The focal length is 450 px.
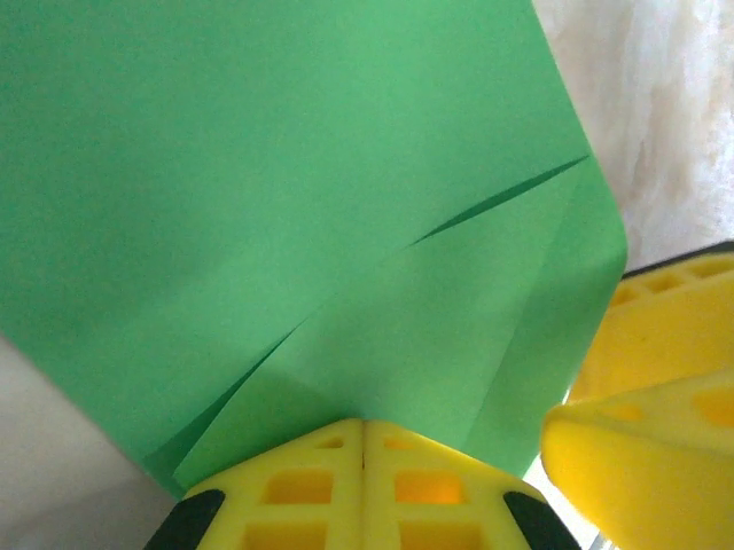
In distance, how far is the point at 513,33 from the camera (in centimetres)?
9.8

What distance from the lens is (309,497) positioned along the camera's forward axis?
0.238ft

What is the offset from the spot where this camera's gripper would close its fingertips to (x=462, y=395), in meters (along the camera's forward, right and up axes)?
(0.019, 0.025, 0.005)

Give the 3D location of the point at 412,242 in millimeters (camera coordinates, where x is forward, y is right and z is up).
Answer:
(92, 11, 7)

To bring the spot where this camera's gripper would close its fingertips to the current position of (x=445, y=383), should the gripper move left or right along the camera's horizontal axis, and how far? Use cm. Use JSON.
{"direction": "right", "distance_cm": 2.0}

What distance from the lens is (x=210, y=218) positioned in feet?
0.21

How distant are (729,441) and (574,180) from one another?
0.08 meters

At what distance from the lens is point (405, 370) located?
98mm

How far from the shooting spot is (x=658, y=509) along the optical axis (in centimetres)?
6.7

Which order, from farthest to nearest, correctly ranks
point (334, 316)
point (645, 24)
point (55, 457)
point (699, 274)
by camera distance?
point (645, 24) > point (699, 274) > point (334, 316) > point (55, 457)

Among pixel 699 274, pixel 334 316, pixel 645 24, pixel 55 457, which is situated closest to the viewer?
pixel 55 457

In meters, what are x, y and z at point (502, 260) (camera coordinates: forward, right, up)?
(0.115, 0.036, 0.005)

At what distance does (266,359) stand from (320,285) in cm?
1.6

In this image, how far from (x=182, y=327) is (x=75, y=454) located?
0.86 inches

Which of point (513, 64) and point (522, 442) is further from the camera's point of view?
point (522, 442)

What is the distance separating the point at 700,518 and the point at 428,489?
38 mm

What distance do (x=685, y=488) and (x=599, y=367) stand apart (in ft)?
0.19

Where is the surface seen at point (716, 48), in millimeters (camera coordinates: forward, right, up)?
(180, 144, 93)

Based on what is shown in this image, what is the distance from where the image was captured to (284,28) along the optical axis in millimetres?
66

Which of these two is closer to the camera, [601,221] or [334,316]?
[334,316]

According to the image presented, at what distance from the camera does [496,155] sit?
10.4cm

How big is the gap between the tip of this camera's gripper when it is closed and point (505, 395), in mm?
49

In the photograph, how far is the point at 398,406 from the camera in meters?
0.10

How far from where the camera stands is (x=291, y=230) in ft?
0.24

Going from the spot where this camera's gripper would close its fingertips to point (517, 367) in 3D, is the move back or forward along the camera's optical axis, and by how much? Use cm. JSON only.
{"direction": "forward", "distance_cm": 3.0}

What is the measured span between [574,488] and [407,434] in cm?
3.1

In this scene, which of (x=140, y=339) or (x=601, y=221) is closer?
(x=140, y=339)
